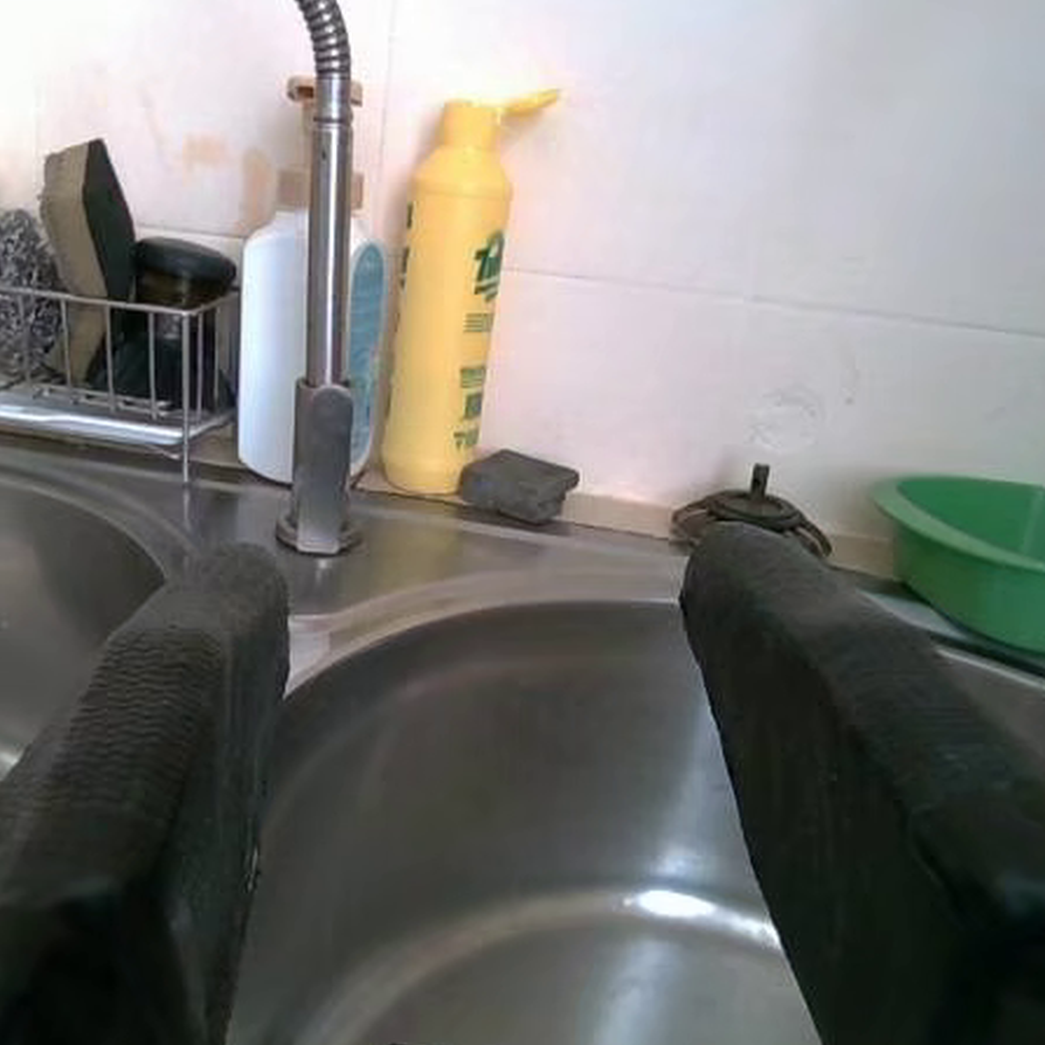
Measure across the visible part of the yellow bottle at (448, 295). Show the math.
True size ≈ 18.8 cm
Opposite edges: (404, 487), (492, 107)
Apparent size = √((492 − 404)² + (487 − 107)²) = 390 px
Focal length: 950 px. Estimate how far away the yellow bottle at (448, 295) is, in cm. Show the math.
Depth = focal length × true size ÷ apparent size = 950 × 18.8 ÷ 390 = 45.8 cm
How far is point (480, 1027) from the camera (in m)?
0.374
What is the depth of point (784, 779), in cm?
7.7
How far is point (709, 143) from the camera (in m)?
0.457
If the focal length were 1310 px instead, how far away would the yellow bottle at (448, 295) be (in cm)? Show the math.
Depth = focal length × true size ÷ apparent size = 1310 × 18.8 ÷ 390 = 63.1 cm
